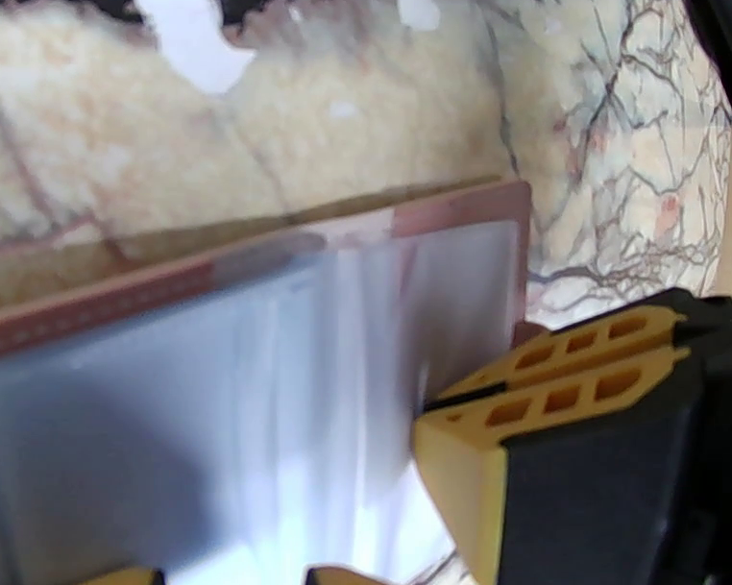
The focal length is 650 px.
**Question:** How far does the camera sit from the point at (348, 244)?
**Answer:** 0.116 metres

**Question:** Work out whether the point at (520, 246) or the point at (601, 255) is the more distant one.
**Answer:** the point at (601, 255)

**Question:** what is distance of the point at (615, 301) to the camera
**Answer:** 0.267 metres

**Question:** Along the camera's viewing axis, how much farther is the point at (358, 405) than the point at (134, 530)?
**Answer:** 0.039 metres

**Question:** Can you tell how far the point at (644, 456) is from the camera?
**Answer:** 0.094 metres

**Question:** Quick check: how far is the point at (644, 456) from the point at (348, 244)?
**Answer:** 0.065 metres

